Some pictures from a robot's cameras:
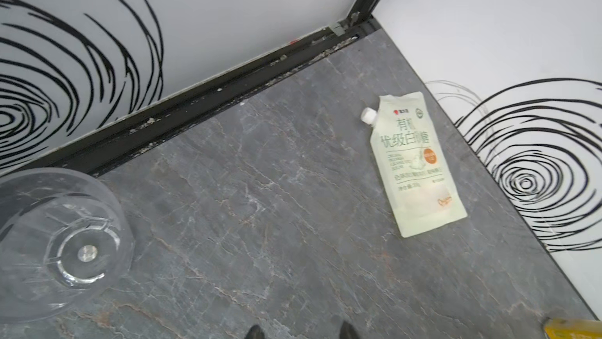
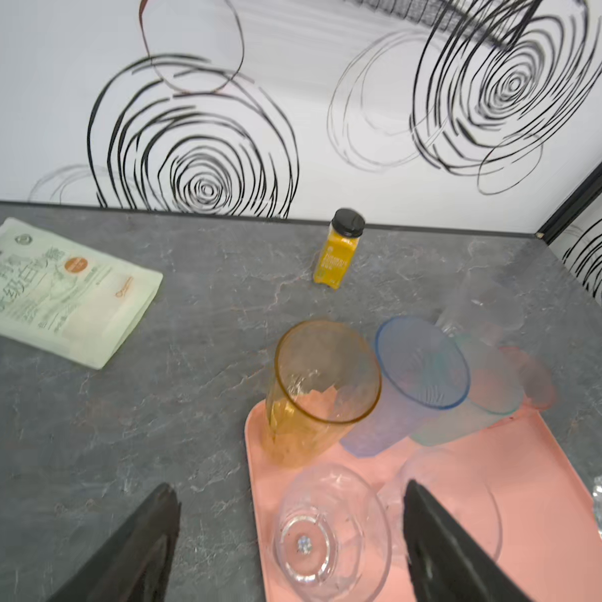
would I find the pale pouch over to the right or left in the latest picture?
left
